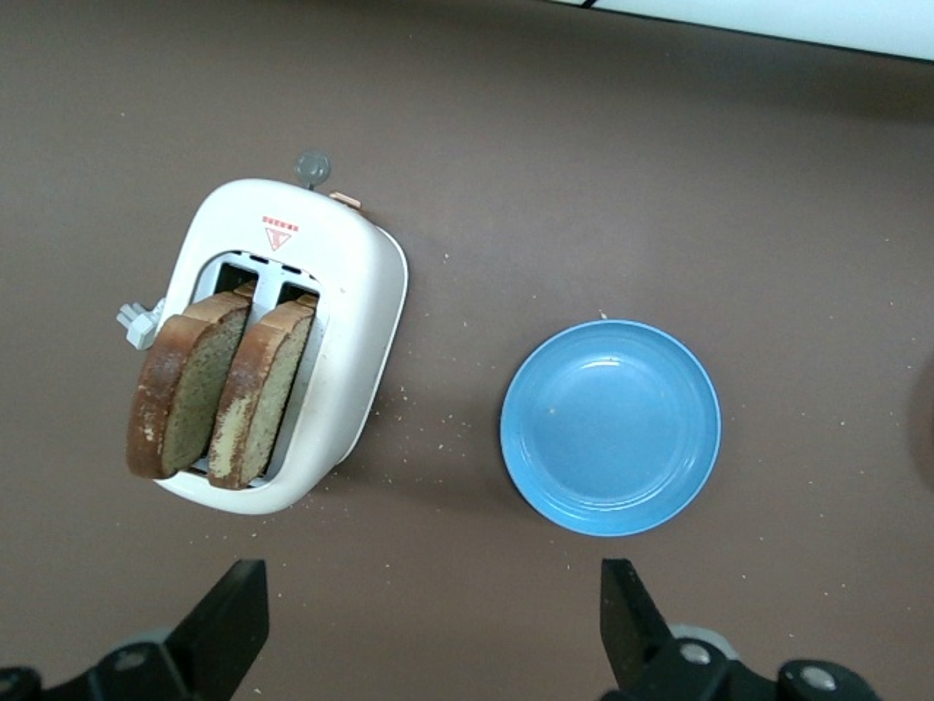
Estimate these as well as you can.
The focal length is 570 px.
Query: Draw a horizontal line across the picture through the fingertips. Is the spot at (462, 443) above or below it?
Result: above
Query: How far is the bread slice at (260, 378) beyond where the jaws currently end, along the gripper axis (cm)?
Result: 13.2 centimetres
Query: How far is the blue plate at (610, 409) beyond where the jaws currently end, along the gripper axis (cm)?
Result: 35.9 centimetres
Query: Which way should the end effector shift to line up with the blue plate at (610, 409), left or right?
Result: right
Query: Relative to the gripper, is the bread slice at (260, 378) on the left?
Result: yes
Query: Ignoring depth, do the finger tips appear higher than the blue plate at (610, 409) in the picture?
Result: no
